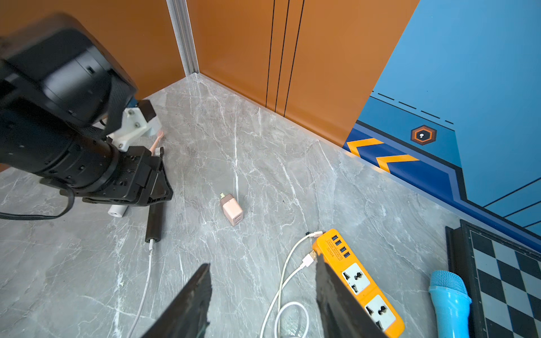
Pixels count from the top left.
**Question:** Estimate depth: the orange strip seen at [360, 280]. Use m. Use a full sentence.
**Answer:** Relative to the camera, the orange strip seen at [360, 280] sits at a depth of 0.310 meters.

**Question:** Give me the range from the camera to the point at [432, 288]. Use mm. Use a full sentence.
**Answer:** The camera is separated from the point at [432, 288] by 316 millimeters.

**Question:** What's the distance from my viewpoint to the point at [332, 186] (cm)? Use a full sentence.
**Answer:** From where the picture was taken, the point at [332, 186] is about 45.0 centimeters away.

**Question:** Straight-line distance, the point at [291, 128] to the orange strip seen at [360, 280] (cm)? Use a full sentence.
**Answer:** The segment joining the point at [291, 128] and the orange strip seen at [360, 280] has a length of 38.3 centimeters.

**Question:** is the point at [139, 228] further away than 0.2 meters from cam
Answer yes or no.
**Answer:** yes

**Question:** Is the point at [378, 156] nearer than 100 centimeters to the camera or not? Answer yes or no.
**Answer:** yes

